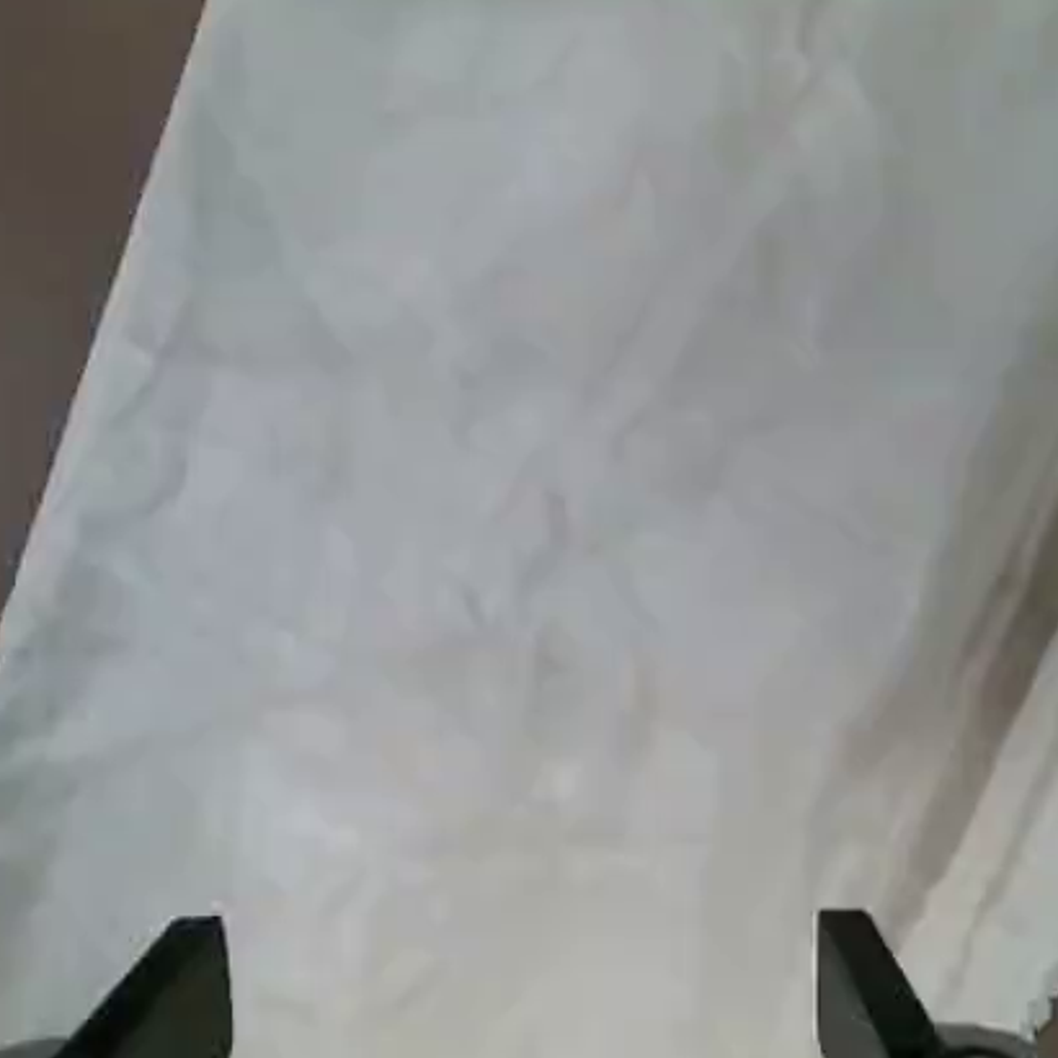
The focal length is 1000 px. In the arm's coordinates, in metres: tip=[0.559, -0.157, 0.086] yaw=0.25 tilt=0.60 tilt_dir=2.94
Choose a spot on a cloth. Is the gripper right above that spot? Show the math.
Cloth: pixel (545, 589)
Spot straight below the gripper: (743, 851)
Offset right in the picture ~ -0.055 m
Offset up in the picture ~ 0.064 m
Picture right, in the arm's axes = (cos(yaw), sin(yaw)) = (cos(0.25), sin(0.25)) = (0.969, 0.247)
Picture up, in the arm's axes = (-sin(yaw), cos(yaw)) = (-0.247, 0.969)
Move = offset right * picture right + offset up * picture up = -0.055 * (0.969, 0.247) + 0.064 * (-0.247, 0.969) = (-0.069, 0.048) m
Target = tip + move = (0.559, -0.157) + (-0.069, 0.048) = (0.490, -0.109) m
Length of the move = sqrt((-0.069)**2 + 0.048**2) = 0.084 m
Lined up (within 0.02 m)? 0.084 >= 0.02, so no
